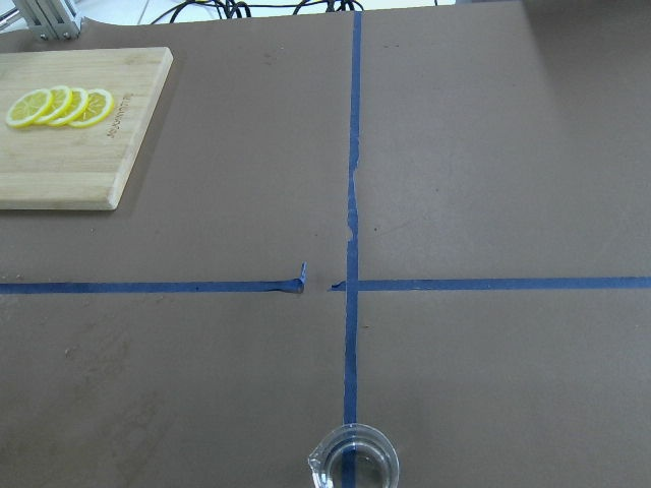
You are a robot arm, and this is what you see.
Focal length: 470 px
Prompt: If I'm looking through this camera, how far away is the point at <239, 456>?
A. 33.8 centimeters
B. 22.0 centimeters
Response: A

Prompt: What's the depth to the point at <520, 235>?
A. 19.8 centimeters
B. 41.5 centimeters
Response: B

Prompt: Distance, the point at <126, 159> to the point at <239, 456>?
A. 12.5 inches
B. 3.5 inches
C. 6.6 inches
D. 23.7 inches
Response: A

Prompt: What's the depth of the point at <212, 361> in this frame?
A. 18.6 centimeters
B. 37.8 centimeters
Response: B

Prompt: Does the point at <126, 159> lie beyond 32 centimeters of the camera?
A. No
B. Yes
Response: B

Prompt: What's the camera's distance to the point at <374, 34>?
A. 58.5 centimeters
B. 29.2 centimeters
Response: A

